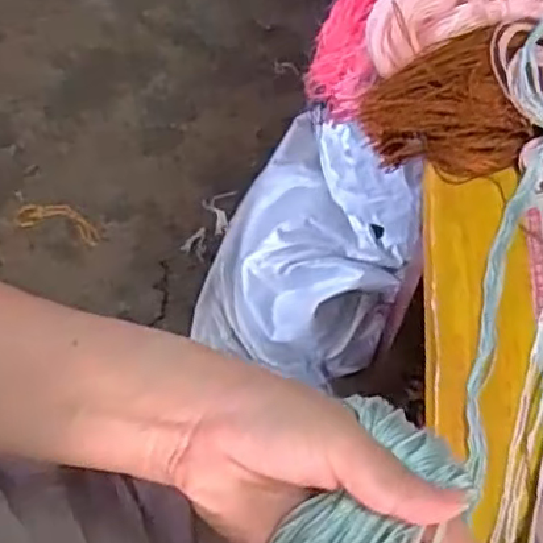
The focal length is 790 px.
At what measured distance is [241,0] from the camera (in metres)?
1.415

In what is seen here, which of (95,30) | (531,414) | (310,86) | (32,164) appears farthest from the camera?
(95,30)

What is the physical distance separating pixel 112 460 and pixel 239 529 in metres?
0.062

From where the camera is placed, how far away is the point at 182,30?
1379mm

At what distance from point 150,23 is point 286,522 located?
1.203 meters

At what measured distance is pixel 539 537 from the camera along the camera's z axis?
40.3 centimetres

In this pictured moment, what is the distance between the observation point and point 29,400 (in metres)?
0.342

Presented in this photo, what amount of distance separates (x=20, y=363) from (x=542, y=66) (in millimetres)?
358

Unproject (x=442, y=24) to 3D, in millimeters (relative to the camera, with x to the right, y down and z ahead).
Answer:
(114, -164, 515)

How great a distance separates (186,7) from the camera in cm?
140.0

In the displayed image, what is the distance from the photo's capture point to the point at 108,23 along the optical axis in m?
1.375

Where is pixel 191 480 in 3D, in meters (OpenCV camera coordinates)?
(-0.032, 0.085, 0.328)

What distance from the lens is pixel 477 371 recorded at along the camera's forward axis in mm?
453

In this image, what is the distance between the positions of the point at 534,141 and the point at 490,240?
7.7 centimetres

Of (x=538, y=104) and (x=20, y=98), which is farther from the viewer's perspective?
(x=20, y=98)

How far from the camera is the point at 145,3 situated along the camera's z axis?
139.9 cm

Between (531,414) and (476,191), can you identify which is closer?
(531,414)

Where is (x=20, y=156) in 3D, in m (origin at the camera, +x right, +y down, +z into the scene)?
(-0.374, -0.174, 1.234)

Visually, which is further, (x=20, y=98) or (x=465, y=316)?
(x=20, y=98)

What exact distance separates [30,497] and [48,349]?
158mm

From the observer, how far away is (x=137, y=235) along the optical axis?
1.180 m

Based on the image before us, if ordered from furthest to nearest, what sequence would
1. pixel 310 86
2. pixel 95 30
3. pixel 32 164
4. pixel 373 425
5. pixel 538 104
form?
pixel 95 30, pixel 32 164, pixel 310 86, pixel 538 104, pixel 373 425

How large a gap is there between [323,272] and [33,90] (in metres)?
0.609
